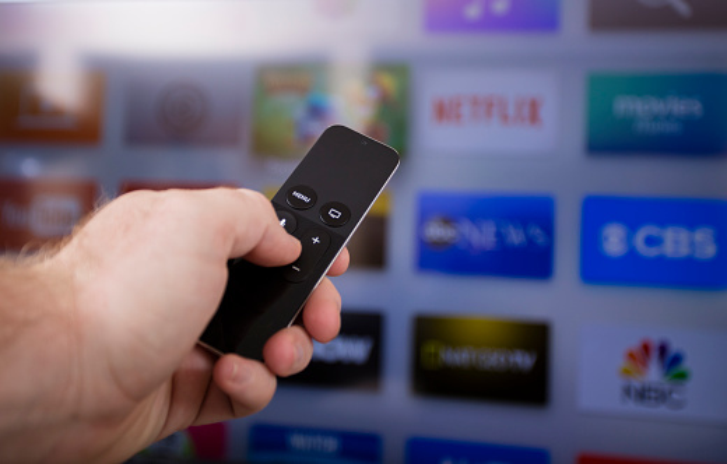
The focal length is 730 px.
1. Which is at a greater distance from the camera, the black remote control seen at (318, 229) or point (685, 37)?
point (685, 37)
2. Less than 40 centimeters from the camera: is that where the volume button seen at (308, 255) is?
Yes
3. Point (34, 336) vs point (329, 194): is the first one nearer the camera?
Yes
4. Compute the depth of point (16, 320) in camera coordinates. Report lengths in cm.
26.4
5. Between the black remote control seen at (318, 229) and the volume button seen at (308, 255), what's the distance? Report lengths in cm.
1.3
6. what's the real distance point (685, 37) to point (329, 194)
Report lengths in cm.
25.6
